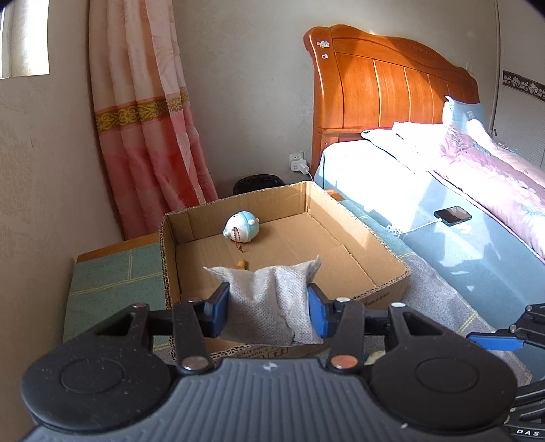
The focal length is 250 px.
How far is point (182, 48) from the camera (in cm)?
84.2
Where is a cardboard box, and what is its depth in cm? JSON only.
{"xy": [303, 224], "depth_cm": 42.5}
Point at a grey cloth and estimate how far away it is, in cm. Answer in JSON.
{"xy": [267, 307], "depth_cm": 12.8}
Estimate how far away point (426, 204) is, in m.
0.715
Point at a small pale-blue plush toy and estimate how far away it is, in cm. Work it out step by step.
Position in the image: (245, 221)
Edges: (227, 221), (257, 232)
Apparent span = sqrt((257 - 227)^2 + (232 - 221)^2) = 32 px
True span: about 4.8 cm
Distance = focal length * true span / apparent span = 250 * 4.8 / 32 = 37.5 cm
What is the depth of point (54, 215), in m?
0.329
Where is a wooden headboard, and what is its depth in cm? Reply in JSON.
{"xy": [371, 82], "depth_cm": 107.5}
